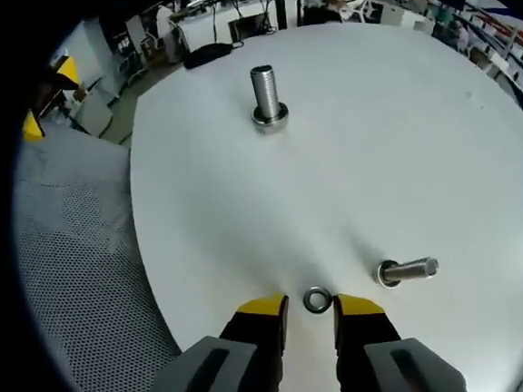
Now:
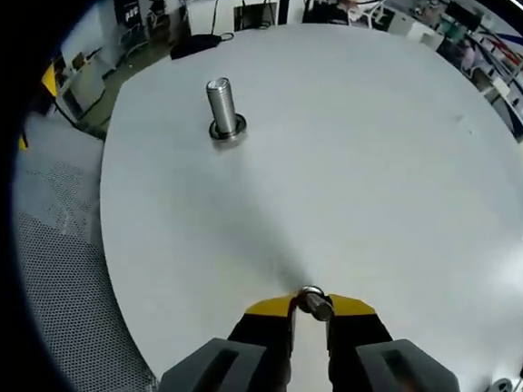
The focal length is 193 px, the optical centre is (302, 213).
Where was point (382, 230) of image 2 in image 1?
[428, 193]
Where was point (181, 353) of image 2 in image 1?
hidden
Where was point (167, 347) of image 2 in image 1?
hidden
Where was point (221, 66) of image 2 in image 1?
[240, 69]
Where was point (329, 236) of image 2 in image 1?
[385, 201]
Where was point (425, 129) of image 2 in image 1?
[441, 105]
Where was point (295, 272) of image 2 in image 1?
[361, 238]
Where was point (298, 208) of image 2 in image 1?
[352, 178]
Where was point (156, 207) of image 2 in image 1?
[202, 196]
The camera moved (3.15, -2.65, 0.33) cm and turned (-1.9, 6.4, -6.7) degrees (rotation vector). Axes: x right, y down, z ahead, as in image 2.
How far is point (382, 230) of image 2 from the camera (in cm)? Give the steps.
Match in image 1: (428, 193)
Lens distortion: too large to triangulate
Depth by eye ≈ 16.4 cm
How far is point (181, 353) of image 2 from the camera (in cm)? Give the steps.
Match in image 1: hidden, so can't triangulate
Depth by eye ≈ 10.5 cm
